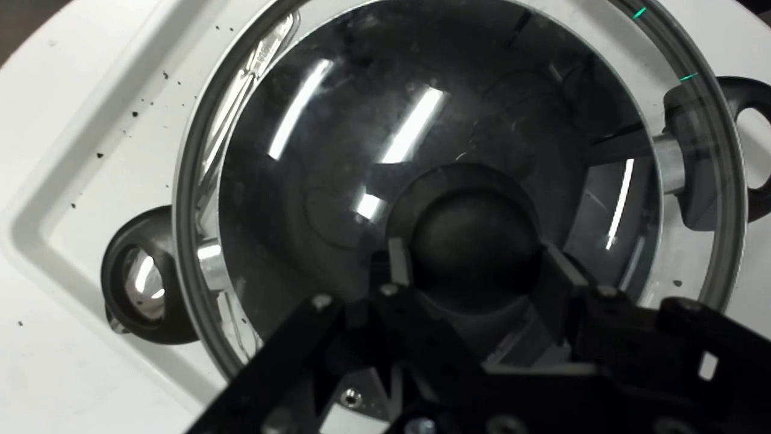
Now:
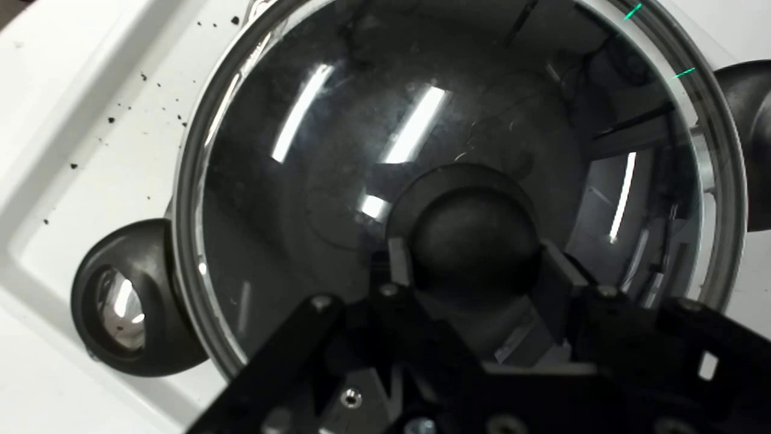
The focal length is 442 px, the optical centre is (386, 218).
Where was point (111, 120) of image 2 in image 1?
[134, 114]
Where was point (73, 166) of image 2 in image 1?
[99, 155]
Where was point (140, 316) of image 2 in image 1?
[160, 291]
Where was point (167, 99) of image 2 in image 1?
[186, 96]
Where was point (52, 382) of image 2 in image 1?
[75, 352]
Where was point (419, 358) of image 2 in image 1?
on the gripper
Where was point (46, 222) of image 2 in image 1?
[73, 206]
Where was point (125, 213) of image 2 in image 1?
[145, 199]
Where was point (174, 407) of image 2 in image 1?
[185, 378]
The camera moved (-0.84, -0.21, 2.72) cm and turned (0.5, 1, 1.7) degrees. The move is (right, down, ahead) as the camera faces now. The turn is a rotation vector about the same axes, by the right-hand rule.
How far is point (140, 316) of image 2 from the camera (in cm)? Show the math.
Same point in image 1: (160, 291)
Lens distortion: small
Without the rotation = (160, 291) rotated by (-0.5, -1, -1.7) degrees = (152, 303)
Shift in y = 303 - 316 = -13 px
Pixels from centre = 303 - 218 = 85 px
Depth = (focal length * move down - pixels from centre * move ahead) / shift = (442 * (-0.21) - 85 * 2.72) / (-13) = (-92.82 - 231.2) / (-13) = -324.02 / (-13) = 24.9 cm
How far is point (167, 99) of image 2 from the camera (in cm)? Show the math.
Same point in image 1: (186, 96)
Lens distortion: small
Without the rotation = (186, 96) rotated by (-0.5, -1, -1.7) degrees = (174, 105)
Shift in x = 174 - 167 = 7 px, too small to triangulate
Depth by eye ≈ 33.1 cm
